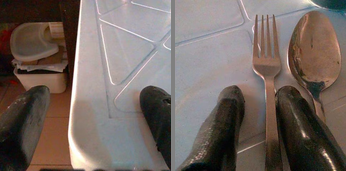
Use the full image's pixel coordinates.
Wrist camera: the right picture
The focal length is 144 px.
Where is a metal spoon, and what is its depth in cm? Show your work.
Position in the image: (314, 50)
Edge pixels: (288, 64), (341, 64)
Apparent size = 341 − 288 = 53 px
Actual size ≈ 4.0 cm
Depth = focal length × actual size ÷ apparent size = 144 × 4.0 ÷ 53 = 10.9 cm
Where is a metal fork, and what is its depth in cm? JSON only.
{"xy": [266, 64], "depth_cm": 11.4}
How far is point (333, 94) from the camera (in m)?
0.101
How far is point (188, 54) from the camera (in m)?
0.122
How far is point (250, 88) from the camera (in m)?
0.103
